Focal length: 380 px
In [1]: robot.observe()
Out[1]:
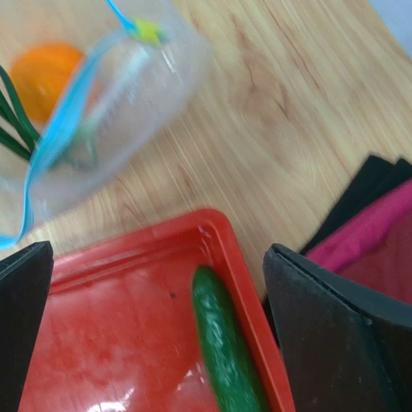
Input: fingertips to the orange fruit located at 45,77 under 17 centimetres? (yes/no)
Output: no
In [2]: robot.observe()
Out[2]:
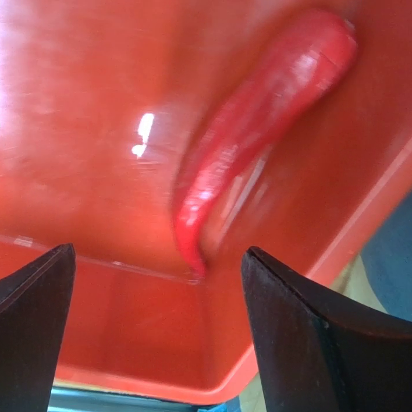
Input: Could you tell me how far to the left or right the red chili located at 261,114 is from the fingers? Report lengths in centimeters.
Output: Just about 4.7 centimetres to the right.
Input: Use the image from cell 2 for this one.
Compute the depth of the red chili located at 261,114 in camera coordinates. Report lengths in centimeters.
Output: That's 16.6 centimetres.
